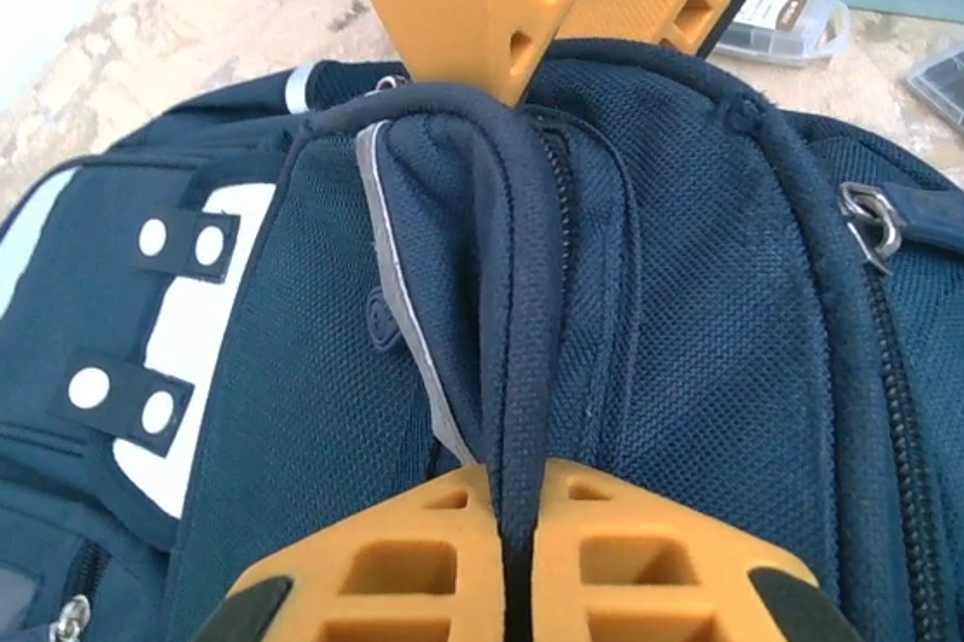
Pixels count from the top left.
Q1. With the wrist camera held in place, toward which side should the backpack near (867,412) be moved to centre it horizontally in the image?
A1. left

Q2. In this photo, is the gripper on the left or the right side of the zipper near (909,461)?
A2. left

